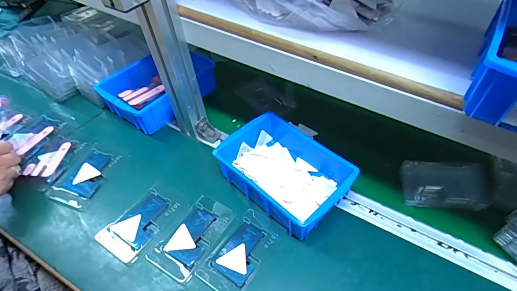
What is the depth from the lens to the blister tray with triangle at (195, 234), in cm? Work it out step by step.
Edges: (218, 202), (163, 272)
Real size across the view ≈ 13.5 cm
Size in pixels = √((218 − 163)² + (272 − 202)²) = 89 px
Focal length ≈ 310 px
Depth = focal length × real size / size in pixels = 310 × 13.5 / 89 = 47.0 cm
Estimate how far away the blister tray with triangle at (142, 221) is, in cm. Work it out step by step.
Edges: (109, 253), (172, 190)
Real size across the view ≈ 13.7 cm
Size in pixels = √((172 − 109)² + (253 − 190)²) = 89 px
Depth = focal length × real size / size in pixels = 310 × 13.7 / 89 = 47.7 cm
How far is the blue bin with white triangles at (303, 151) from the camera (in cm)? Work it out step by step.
Edges: (237, 129), (331, 209)
Real size across the view ≈ 20.1 cm
Size in pixels = √((331 − 237)² + (209 − 129)²) = 123 px
Depth = focal length × real size / size in pixels = 310 × 20.1 / 123 = 50.7 cm
